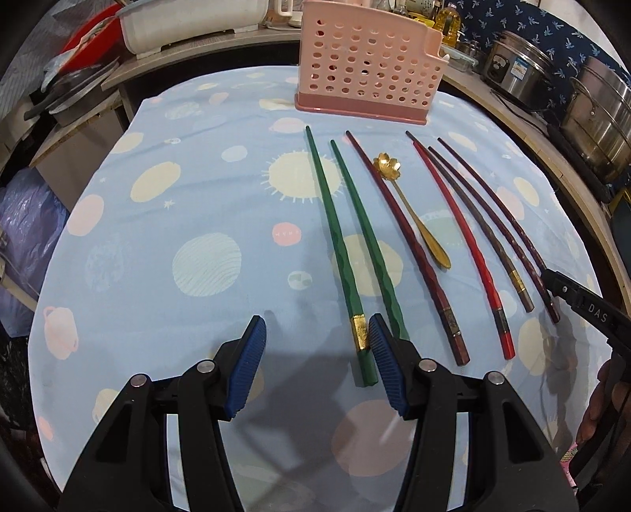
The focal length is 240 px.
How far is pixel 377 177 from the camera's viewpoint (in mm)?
196

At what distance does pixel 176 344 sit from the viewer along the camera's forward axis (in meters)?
0.115

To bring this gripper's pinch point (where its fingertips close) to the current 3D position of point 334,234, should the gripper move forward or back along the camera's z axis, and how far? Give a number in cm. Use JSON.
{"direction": "forward", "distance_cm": 3.1}

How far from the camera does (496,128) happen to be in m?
0.361

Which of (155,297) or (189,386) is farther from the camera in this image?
(155,297)

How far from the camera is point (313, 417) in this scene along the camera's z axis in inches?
4.10

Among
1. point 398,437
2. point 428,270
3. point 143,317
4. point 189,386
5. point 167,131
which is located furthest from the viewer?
point 167,131

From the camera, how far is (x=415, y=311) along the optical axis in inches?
5.49

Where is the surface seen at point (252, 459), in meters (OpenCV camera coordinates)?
(-0.032, 0.104, 0.088)

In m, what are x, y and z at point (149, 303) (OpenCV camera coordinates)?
(-0.104, 0.030, 0.124)

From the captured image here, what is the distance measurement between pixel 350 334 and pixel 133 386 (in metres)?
0.111

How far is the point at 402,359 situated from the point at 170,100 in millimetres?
432

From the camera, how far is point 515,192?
231 millimetres

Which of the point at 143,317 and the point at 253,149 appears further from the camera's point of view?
the point at 253,149

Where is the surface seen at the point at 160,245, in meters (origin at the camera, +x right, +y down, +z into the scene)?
(-0.109, -0.008, 0.146)

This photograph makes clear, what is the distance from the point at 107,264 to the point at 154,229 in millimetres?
48

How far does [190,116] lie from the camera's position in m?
0.240

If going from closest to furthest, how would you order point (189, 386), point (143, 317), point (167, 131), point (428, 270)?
point (189, 386) < point (143, 317) < point (428, 270) < point (167, 131)

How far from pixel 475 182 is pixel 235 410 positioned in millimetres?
292

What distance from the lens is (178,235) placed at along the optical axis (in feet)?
0.497

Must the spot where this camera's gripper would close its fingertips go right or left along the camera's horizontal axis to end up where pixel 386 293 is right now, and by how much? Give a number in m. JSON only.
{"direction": "right", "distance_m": 0.043}

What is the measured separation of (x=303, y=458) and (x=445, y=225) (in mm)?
193

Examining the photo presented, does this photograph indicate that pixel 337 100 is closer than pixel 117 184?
No

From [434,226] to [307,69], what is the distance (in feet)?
0.715

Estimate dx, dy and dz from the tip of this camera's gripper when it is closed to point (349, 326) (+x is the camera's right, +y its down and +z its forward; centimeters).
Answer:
(1.9, 0.5, 0.1)

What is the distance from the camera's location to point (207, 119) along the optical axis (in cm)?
23.6

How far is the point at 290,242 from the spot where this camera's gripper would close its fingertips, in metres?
0.053
